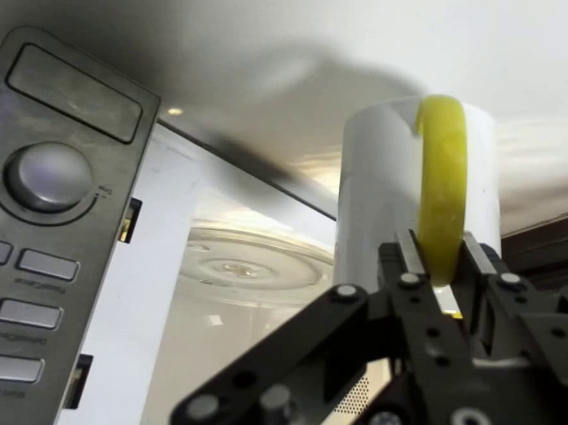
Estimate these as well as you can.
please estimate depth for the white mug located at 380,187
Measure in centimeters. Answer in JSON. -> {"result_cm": 17.8}
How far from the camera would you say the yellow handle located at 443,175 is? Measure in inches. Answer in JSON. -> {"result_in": 6.1}
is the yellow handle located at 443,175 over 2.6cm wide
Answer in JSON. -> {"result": false}
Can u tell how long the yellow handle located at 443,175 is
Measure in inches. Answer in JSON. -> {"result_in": 2.9}
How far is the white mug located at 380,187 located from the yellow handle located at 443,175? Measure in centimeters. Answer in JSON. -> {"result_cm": 3.2}
